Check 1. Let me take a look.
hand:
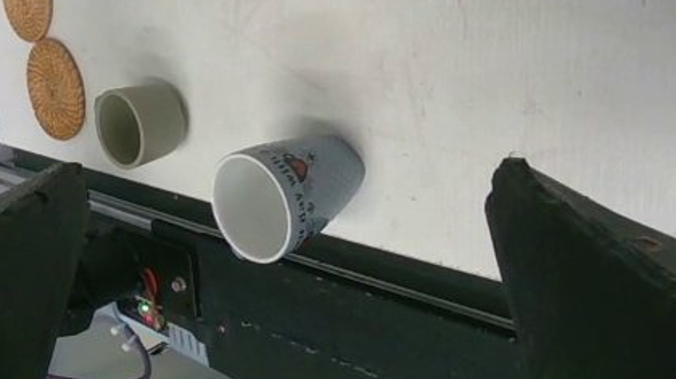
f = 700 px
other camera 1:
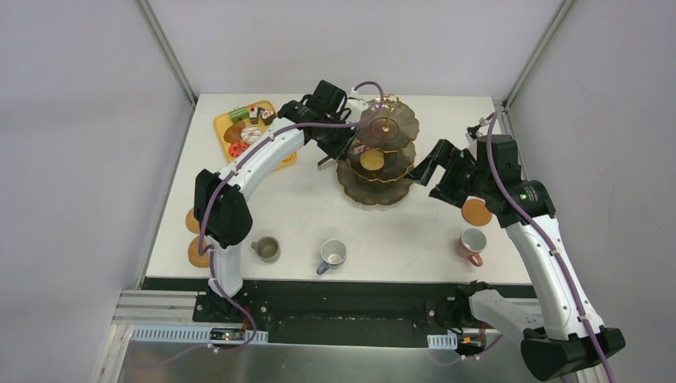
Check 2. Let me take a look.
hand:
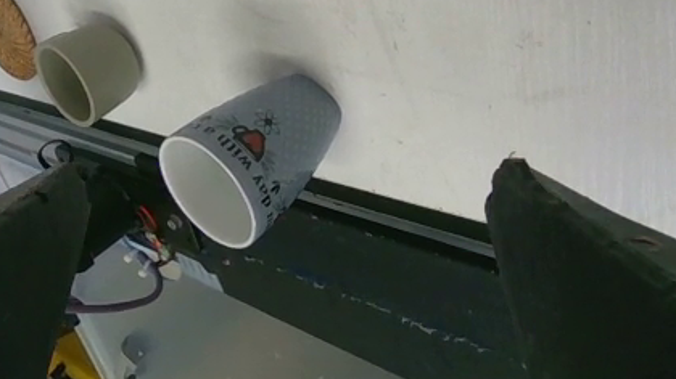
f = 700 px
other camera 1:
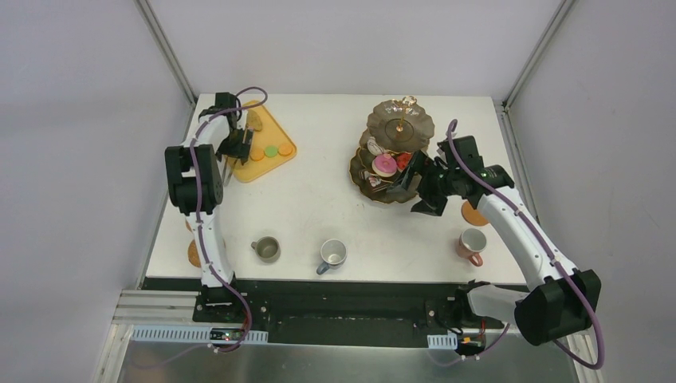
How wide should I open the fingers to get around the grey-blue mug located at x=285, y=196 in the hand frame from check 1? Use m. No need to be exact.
0.06 m
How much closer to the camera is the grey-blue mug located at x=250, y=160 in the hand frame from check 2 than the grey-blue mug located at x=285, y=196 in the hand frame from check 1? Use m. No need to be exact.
0.06 m
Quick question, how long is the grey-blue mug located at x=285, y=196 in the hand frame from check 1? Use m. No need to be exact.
0.10 m
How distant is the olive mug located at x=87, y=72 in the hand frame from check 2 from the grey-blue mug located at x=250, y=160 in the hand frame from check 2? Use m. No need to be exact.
0.18 m
